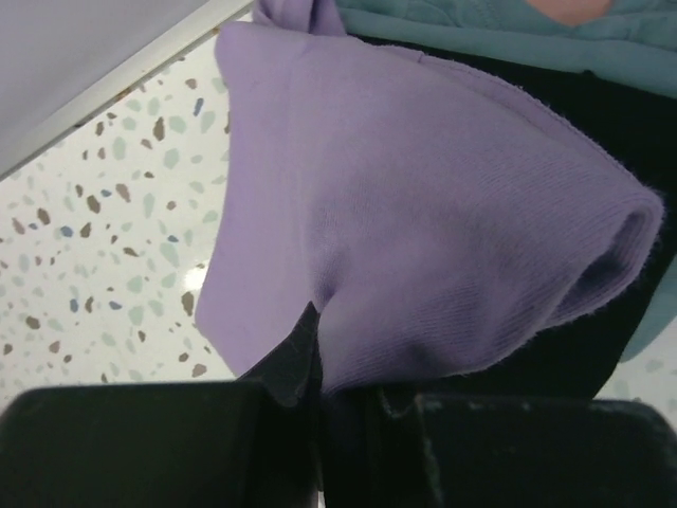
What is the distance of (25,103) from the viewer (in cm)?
37.9

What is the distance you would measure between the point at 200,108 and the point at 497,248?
13.60 inches

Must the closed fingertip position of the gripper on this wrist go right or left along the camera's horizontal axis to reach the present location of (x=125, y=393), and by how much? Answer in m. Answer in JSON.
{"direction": "left", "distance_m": 0.017}

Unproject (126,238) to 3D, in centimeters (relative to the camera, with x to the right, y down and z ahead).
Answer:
(-22.0, -2.2, 41.1)

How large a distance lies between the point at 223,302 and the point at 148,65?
0.763 ft

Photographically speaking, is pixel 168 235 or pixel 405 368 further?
pixel 168 235

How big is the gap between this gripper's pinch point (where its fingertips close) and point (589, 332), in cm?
15.7

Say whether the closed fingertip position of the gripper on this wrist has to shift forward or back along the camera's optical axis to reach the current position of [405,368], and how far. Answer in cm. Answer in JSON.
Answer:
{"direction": "back", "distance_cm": 6.6}

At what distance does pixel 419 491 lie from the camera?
33 mm

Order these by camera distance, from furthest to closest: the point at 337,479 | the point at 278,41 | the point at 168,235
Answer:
1. the point at 168,235
2. the point at 278,41
3. the point at 337,479

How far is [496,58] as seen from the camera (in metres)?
0.212

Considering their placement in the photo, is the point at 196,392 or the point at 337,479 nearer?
the point at 196,392

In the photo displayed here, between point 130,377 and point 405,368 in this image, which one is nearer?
point 405,368

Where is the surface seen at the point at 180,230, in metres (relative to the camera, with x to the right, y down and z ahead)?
(-0.157, -0.029, 0.392)

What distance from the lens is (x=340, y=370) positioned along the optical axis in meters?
0.084

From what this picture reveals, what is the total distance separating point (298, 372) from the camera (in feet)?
0.277

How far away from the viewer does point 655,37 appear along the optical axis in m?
0.208

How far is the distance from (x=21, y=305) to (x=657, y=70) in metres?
0.605

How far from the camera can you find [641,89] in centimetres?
19.4

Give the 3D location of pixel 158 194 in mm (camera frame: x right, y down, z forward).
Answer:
(-178, -63, 391)

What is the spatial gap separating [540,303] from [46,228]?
50.7cm

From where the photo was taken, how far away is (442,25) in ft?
0.736

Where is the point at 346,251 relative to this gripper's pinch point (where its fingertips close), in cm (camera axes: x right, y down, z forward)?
(0.1, -2.0, -3.8)

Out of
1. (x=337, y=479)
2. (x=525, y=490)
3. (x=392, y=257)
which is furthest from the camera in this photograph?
(x=392, y=257)

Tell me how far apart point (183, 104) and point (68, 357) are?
31.9 cm

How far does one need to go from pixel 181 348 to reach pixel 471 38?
1.219 feet

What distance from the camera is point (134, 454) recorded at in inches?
1.20
